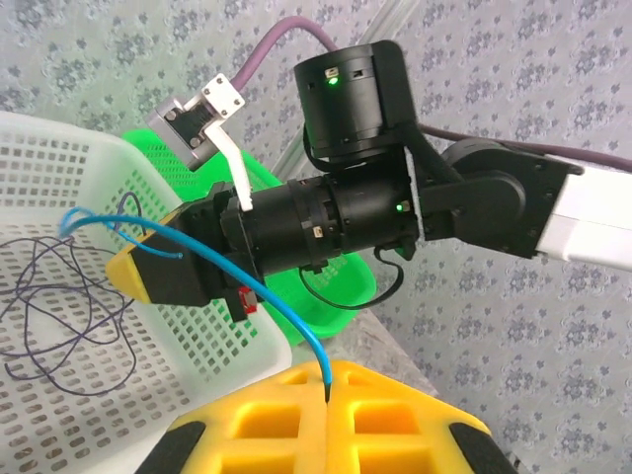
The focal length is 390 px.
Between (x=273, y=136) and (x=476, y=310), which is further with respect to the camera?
(x=273, y=136)

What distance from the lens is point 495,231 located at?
0.21m

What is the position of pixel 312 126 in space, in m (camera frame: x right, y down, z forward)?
(-0.005, -0.068, 0.239)

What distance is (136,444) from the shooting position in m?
0.22

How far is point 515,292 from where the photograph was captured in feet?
2.18

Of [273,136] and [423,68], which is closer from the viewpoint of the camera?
[423,68]

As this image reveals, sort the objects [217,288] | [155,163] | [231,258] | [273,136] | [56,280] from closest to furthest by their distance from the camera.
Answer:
[231,258], [217,288], [56,280], [155,163], [273,136]

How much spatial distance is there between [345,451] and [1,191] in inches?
18.55

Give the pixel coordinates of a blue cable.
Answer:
[318, 349]

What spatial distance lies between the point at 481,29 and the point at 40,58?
2.294 feet

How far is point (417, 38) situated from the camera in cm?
76.9

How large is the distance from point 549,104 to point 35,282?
29.77 inches

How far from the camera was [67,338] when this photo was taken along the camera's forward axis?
34.4 cm

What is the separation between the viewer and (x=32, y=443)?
273 mm

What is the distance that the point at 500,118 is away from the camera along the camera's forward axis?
2.240 ft

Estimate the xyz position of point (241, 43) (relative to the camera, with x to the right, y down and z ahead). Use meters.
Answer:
(-0.133, -0.324, 0.645)

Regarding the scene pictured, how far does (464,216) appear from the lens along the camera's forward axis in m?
0.21

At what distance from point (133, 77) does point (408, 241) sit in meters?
0.52
